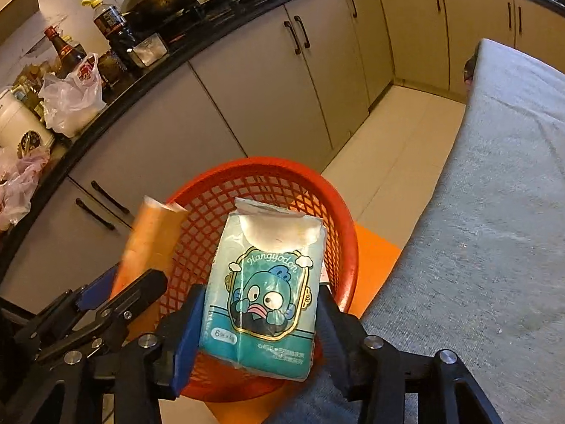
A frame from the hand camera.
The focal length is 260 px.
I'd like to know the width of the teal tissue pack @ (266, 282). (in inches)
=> 2 inches
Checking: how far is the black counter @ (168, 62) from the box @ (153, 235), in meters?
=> 0.53 meters
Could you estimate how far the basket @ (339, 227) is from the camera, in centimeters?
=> 17 centimeters
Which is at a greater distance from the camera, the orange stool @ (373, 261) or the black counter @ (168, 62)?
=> The black counter
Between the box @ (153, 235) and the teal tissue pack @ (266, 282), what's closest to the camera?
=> The teal tissue pack
